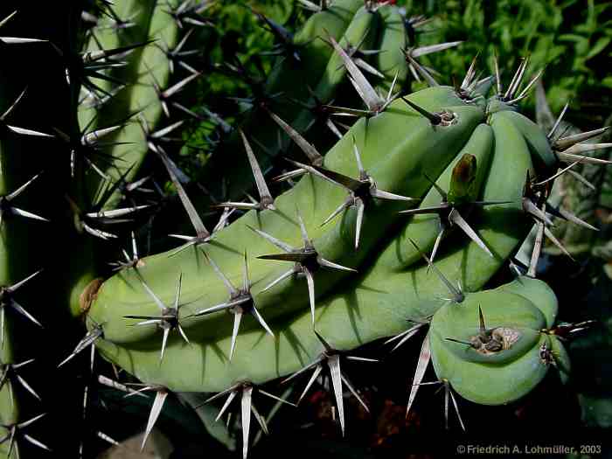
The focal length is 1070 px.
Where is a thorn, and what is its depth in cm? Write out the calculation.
Location: (420, 371)
Edge pixels: (406, 418), (428, 332)
Size in pixels = sqrt((428 - 406)^2 + (418 - 332)^2) = 89 px
True size: about 4.4 cm
Depth = focal length * true size / size in pixels = 1070 * 4.4 / 89 = 52.9 cm
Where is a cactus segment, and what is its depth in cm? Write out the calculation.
Location: (311, 209)
Edge pixels: (107, 332), (482, 117)
Size in pixels = sqrt((482 - 107)^2 + (332 - 117)^2) = 432 px
True size: about 22.0 cm
Depth = focal length * true size / size in pixels = 1070 * 22.0 / 432 = 54.5 cm
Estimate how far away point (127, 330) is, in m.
0.59
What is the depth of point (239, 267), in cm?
57.1
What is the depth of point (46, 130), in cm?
58.4
